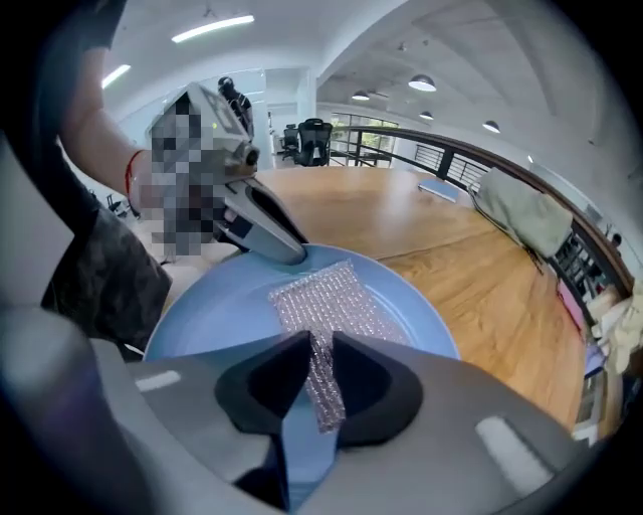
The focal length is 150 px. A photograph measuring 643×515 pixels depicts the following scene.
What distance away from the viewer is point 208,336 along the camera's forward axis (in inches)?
4.52

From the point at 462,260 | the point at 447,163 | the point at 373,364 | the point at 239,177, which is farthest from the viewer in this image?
the point at 447,163

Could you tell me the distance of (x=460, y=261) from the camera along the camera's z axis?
20.3cm

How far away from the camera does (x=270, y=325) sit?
0.137m

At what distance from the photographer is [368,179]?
45.8 cm

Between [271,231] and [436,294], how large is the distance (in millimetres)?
202

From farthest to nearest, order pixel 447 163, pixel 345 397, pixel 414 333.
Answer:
pixel 447 163 > pixel 414 333 > pixel 345 397

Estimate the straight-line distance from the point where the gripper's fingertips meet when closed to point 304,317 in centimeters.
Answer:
2.7

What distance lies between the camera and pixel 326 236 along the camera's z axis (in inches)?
9.10

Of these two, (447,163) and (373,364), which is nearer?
(373,364)

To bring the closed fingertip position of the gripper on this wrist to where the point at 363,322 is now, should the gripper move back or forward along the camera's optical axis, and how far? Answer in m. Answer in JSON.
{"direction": "forward", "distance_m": 0.023}

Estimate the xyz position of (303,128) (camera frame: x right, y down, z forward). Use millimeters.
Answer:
(-240, -1724, 1665)

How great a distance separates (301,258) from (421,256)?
0.180m

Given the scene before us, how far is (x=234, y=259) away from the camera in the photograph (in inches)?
5.95

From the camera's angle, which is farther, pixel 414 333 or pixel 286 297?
pixel 286 297

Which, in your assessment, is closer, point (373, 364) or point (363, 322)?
point (373, 364)

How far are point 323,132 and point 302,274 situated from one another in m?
2.333

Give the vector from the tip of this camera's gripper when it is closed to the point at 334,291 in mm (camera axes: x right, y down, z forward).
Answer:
(19, -20, 39)

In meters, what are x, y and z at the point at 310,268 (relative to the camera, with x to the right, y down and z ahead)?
(-0.012, 0.012, 0.164)

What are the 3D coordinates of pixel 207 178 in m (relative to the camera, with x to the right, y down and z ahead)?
(-0.091, -0.062, 0.096)

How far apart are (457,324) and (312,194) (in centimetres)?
36.0

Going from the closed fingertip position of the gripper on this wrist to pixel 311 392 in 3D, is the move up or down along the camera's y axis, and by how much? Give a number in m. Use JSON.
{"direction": "down", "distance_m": 0.062}

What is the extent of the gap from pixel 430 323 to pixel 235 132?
0.246 meters

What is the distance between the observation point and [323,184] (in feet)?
1.315

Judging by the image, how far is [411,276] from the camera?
18.0 cm

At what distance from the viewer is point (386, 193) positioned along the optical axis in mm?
376

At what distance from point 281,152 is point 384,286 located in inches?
174.89
